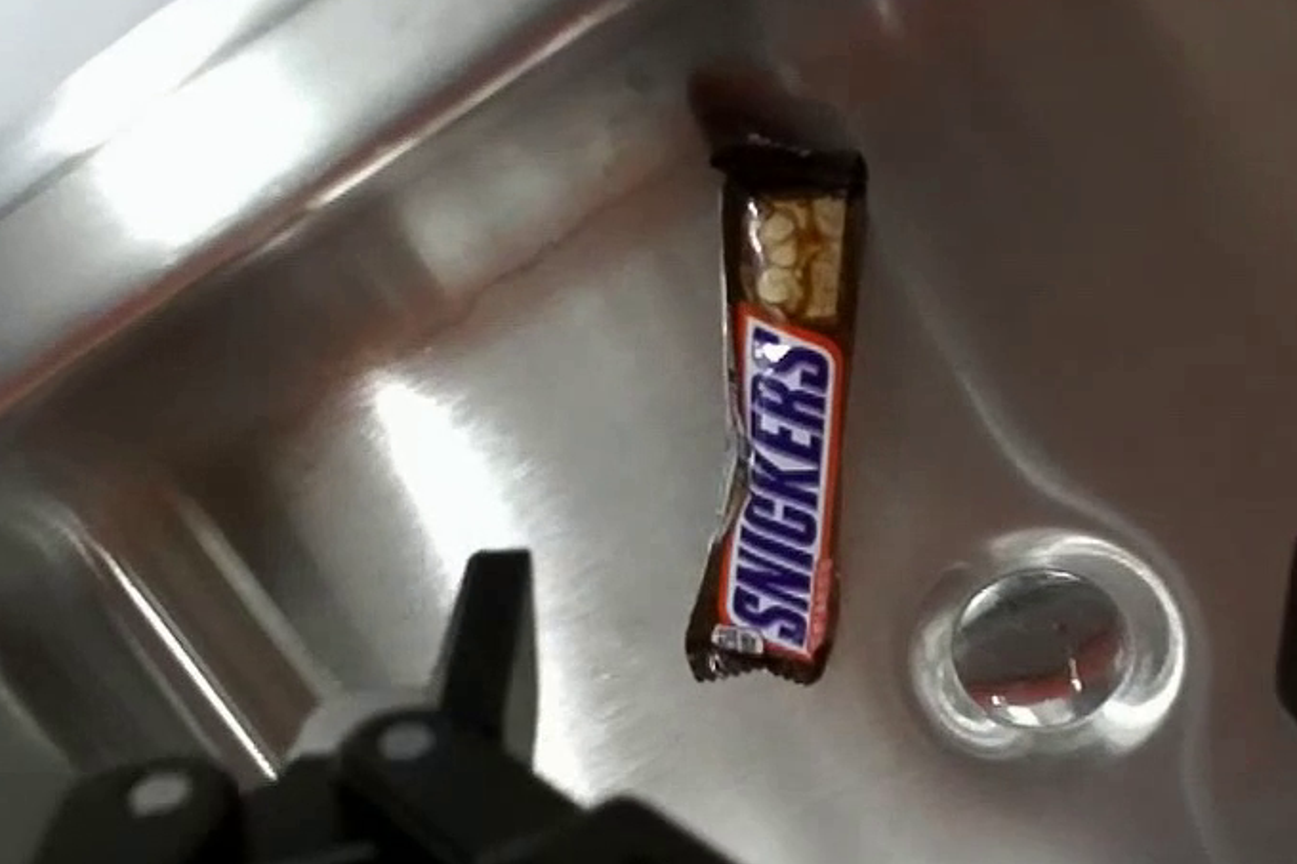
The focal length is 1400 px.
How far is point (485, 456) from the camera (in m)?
0.350
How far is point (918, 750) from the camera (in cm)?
36.4
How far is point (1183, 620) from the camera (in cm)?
34.6
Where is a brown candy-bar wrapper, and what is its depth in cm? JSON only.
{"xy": [792, 191], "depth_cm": 30.6}
